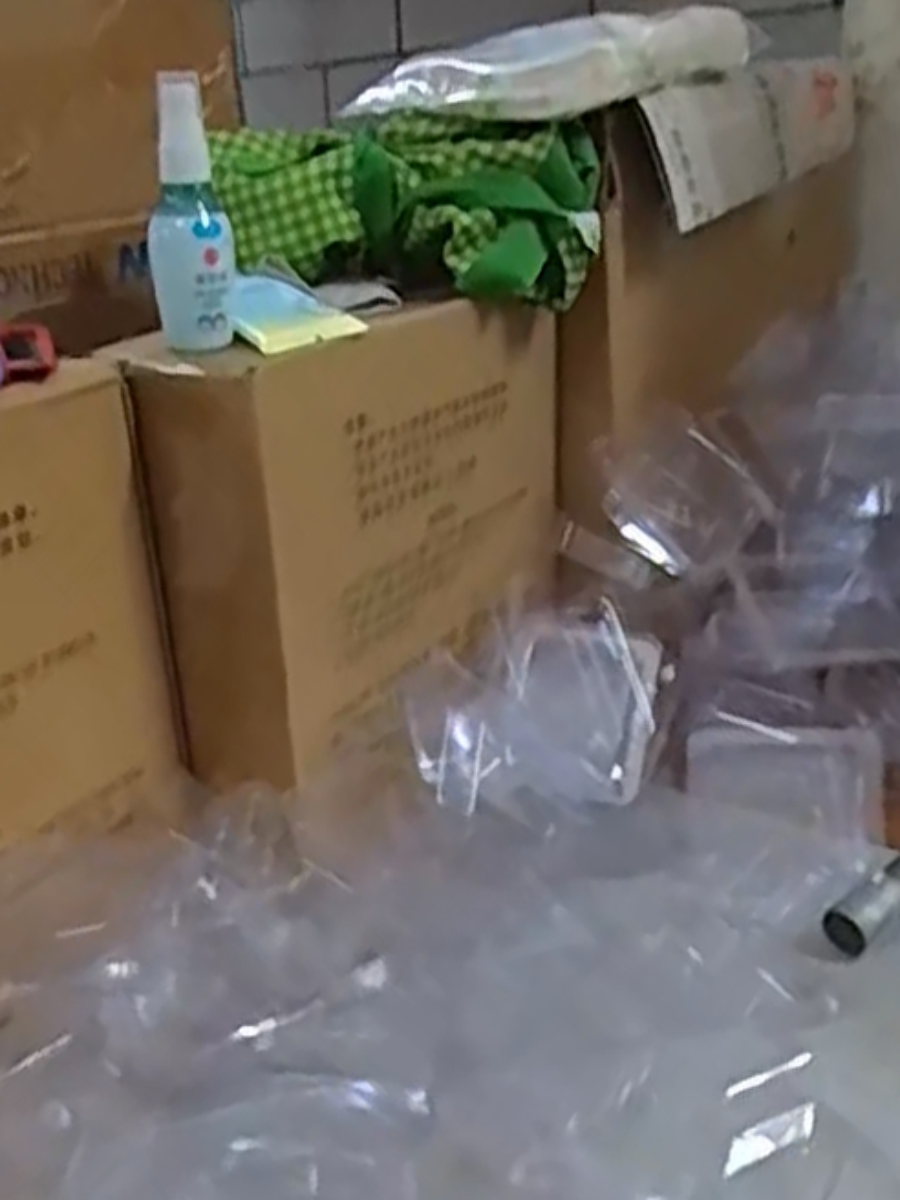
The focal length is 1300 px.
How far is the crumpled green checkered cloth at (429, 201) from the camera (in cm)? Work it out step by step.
Edge pixels: (222, 204), (600, 216)
Physical size ~ 20.4 cm
Apparent size = sqrt((600 - 222)**2 + (216 - 204)**2) = 378 px
Depth = focal length * physical size / apparent size = 1300 * 20.4 / 378 = 70.2 cm
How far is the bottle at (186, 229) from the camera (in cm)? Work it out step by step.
Edge pixels: (192, 72), (191, 352)
Physical size ~ 12.8 cm
Apparent size = sqrt((192 - 191)**2 + (352 - 72)**2) = 280 px
Depth = focal length * physical size / apparent size = 1300 * 12.8 / 280 = 59.4 cm
